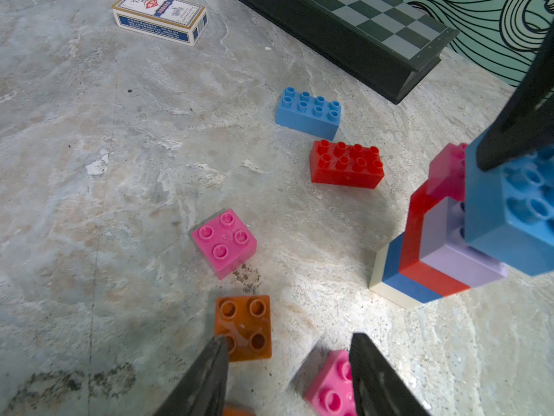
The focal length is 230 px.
With y measured downward from the top of the image, whose center has the lower y number, the orange square brick at [242, 317] or the lilac square studded plastic brick at [445, 252]?
The lilac square studded plastic brick.

Which side of the lilac square studded plastic brick at [445, 252], left or right in the image, would need padding to protect it from a sideways knock against the small blue square brick at [304, 113]?
Left.

Imagine a barrier running down the right edge of the frame. Which would be nearer to it sideways, the lilac square studded plastic brick at [445, 252] or the orange square brick at [242, 317]?
The lilac square studded plastic brick.

If you crop this photo from the bottom edge upward, is the lilac square studded plastic brick at [445, 252] the last of the two to be cut away, compared with the orange square brick at [242, 317]?
Yes.

